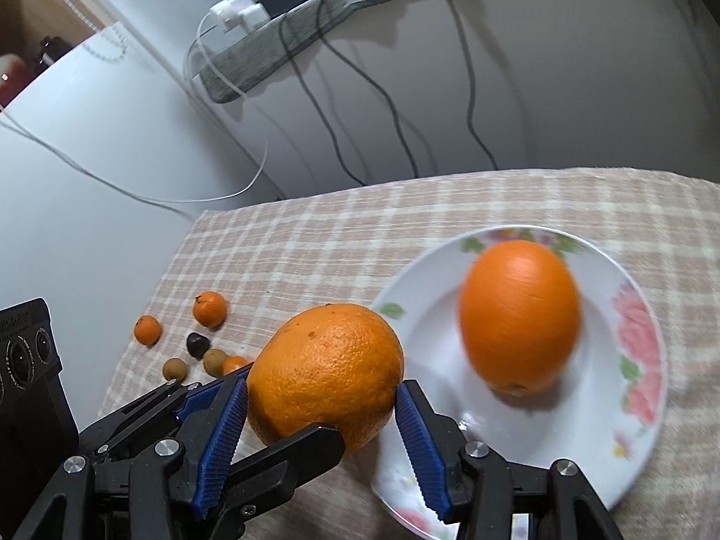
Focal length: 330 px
Suppose someone insists the mandarin at (x=209, y=310) is not closer to the camera than the large orange at (x=326, y=371). Are they wrong or right? right
For someone facing the camera, would it be right to tell them the mandarin at (x=209, y=310) is on their left compared to the large orange at (x=326, y=371)? no
If the robot pushed the mandarin at (x=209, y=310) sideways toward the large orange at (x=326, y=371), would it push to the right or left, as seen by the camera? right
